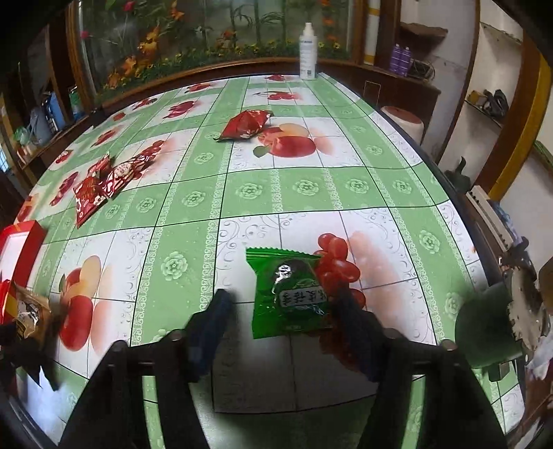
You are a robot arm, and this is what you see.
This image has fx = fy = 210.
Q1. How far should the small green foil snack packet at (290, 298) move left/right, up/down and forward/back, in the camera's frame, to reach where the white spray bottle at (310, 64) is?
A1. Right by 6.7 cm, up by 47.7 cm, forward by 30.2 cm.

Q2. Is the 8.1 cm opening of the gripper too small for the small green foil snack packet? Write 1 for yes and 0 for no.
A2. 0

